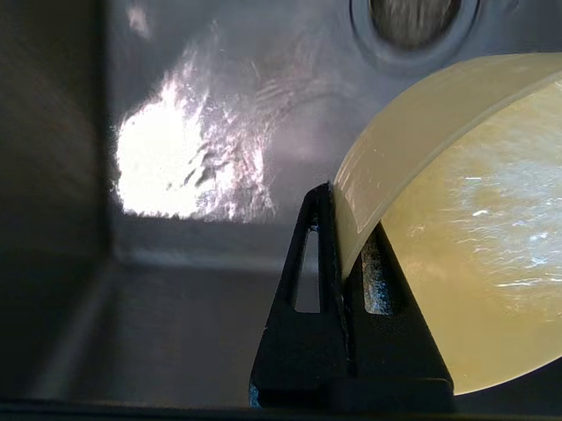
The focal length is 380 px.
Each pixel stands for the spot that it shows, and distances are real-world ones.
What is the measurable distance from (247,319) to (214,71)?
0.688 feet

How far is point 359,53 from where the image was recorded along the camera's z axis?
332 mm

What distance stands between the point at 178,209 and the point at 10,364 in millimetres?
183

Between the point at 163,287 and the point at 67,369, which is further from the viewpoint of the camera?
the point at 163,287

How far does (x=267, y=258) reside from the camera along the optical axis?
0.390m

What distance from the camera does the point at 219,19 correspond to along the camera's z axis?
30.5 centimetres

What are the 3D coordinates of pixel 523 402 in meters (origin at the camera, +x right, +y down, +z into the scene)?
(0.190, 0.151, 0.288)

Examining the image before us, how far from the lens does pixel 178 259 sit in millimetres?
373

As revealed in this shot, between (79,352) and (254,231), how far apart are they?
18.1 cm

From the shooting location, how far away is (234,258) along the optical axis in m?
0.385

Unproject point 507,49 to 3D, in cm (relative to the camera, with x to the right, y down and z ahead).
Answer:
(20.9, -14.9, 34.4)

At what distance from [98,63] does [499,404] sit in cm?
40.3

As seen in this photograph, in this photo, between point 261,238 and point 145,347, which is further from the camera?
point 261,238

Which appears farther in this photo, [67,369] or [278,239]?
[278,239]

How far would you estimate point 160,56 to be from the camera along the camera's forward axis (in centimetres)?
31.0

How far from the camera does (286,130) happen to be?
349 millimetres

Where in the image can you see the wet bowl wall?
(505, 204)

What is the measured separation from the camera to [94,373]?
250 mm
